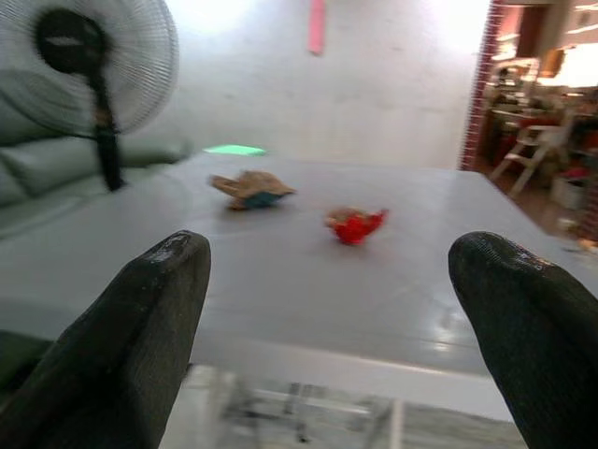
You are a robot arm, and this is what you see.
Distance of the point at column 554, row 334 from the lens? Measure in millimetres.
64 mm from the camera.

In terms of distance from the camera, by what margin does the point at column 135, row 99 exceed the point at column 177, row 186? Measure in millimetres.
154 mm.

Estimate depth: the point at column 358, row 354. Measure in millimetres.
297 mm.

